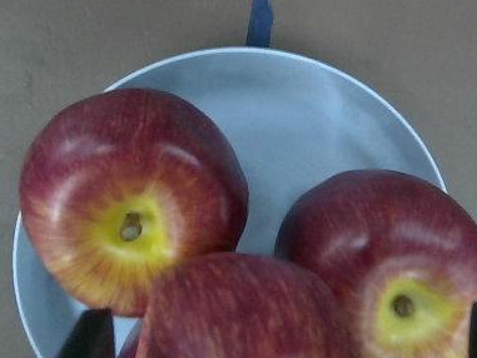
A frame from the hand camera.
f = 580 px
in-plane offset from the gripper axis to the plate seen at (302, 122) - 11 mm right, then 44 mm up
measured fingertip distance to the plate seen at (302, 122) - 100 mm
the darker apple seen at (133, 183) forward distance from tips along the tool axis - 22 mm
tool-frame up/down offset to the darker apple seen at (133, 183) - 33 mm up
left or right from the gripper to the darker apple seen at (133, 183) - left
